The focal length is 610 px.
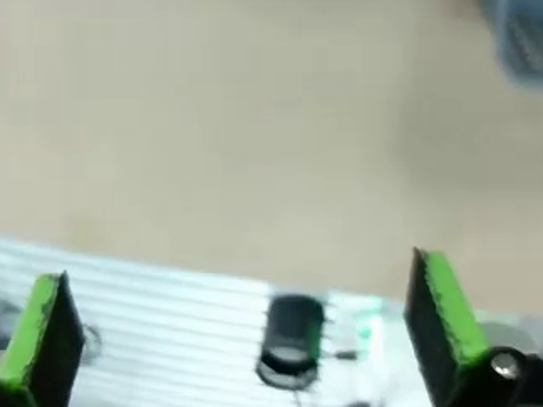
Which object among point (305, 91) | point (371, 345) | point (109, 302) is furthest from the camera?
point (109, 302)

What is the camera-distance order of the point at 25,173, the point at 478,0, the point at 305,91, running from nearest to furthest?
the point at 478,0 → the point at 305,91 → the point at 25,173

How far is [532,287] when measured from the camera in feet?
1.82

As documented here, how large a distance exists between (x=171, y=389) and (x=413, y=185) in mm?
575

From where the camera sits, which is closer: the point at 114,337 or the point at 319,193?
the point at 319,193

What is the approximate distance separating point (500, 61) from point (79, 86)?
0.34 meters

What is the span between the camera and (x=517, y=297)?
56.4cm

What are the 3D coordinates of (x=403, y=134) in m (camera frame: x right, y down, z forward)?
(0.107, -0.054, 0.484)

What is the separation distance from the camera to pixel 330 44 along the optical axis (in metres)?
0.45

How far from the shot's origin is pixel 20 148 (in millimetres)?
535

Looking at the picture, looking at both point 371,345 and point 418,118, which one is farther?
point 371,345

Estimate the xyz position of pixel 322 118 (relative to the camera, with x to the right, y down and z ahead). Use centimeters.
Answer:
(4.1, -6.8, 48.4)

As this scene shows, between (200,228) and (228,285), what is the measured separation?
24.0 centimetres

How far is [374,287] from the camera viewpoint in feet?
1.88

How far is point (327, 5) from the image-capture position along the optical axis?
0.43m

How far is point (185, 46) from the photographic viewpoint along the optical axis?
464 mm

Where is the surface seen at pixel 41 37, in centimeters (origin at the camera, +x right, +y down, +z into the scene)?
(-19.3, -13.7, 47.2)

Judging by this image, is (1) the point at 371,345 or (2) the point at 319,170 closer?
(2) the point at 319,170

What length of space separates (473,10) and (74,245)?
0.43 m

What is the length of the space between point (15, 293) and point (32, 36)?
499 millimetres

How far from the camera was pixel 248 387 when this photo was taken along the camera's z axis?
885 millimetres

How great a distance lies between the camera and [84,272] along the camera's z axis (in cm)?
80.6

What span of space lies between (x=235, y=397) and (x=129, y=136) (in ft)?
1.74
